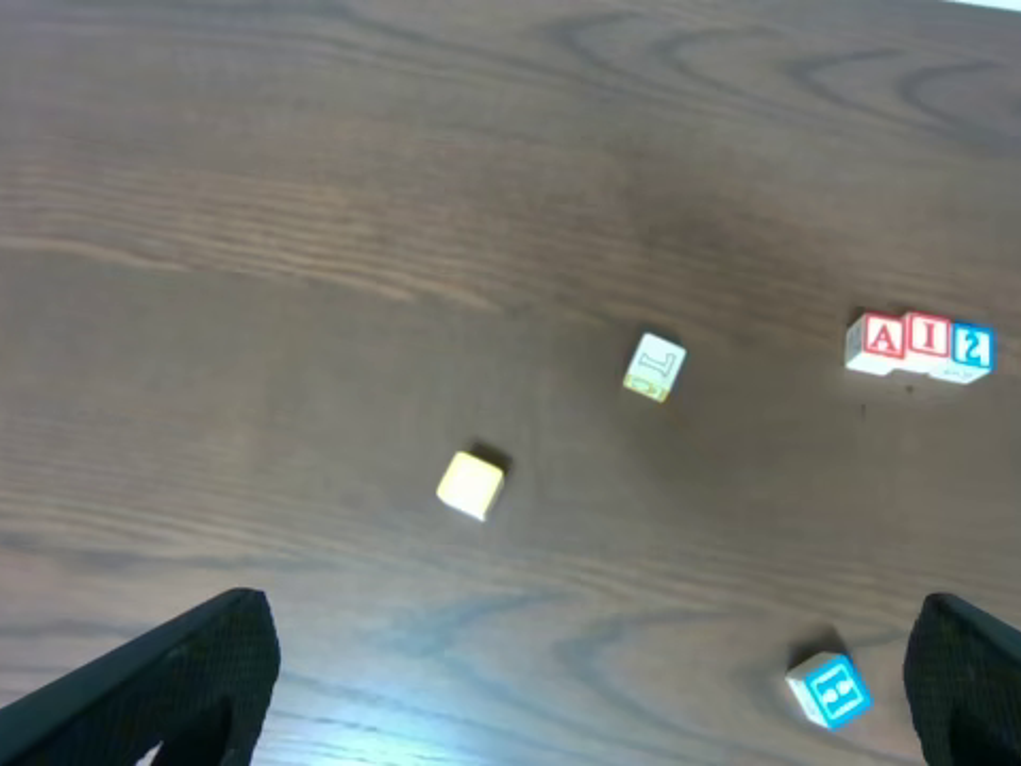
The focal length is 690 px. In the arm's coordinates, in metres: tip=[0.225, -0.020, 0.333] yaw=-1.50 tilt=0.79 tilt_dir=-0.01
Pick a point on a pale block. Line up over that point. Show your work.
Pale block: pixel (469, 486)
Going straight down, the gripper lands at: (536, 624)
Offset right in the picture ≈ -0.044 m
Offset up in the picture ≈ 0.077 m
Picture right, in the arm's axes = (cos(yaw), sin(yaw)) = (cos(-1.50), sin(-1.50)) = (0.071, -0.997)
Picture up, in the arm's axes = (-sin(yaw), cos(yaw)) = (0.997, 0.071)
Move = offset right × picture right + offset up × picture up = -0.044 × (0.071, -0.997) + 0.077 × (0.997, 0.071) = (0.074, 0.049) m
Target = tip + move = (0.225, -0.020) + (0.074, 0.049) = (0.299, 0.029) m
Length of the move = √(0.074² + 0.049²) = 0.089 m
Lined up already (within 0.02 m)? 0.089 ≥ 0.02, so no
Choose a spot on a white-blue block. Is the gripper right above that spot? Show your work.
White-blue block: pixel (828, 688)
Going straight down, the gripper lands at: (536, 624)
Offset right in the picture ≈ 0.167 m
Offset up in the picture ≈ -0.033 m
Picture right, in the arm's axes = (cos(yaw), sin(yaw)) = (cos(-1.50), sin(-1.50)) = (0.071, -0.997)
Picture up, in the arm's axes = (-sin(yaw), cos(yaw)) = (0.997, 0.071)
Move = offset right × picture right + offset up × picture up = 0.167 × (0.071, -0.997) + (-0.033) × (0.997, 0.071) = (-0.021, -0.169) m
Target = tip + move = (0.225, -0.020) + (-0.021, -0.169) = (0.204, -0.189) m
Length of the move = √((-0.021)² + (-0.169)²) = 0.170 m
Lined up (within 0.02 m)? 0.170 ≥ 0.02, so no
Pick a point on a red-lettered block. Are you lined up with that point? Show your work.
Red-lettered block: pixel (875, 337)
Going straight down, the gripper lands at: (536, 624)
Offset right in the picture ≈ 0.219 m
Offset up in the picture ≈ 0.184 m
Picture right, in the arm's axes = (cos(yaw), sin(yaw)) = (cos(-1.50), sin(-1.50)) = (0.071, -0.997)
Picture up, in the arm's axes = (-sin(yaw), cos(yaw)) = (0.997, 0.071)
Move = offset right × picture right + offset up × picture up = 0.219 × (0.071, -0.997) + 0.184 × (0.997, 0.071) = (0.199, -0.205) m
Target = tip + move = (0.225, -0.020) + (0.199, -0.205) = (0.424, -0.225) m
Length of the move = √(0.199² + (-0.205)²) = 0.286 m
Lined up (within 0.02 m)? 0.286 ≥ 0.02, so no
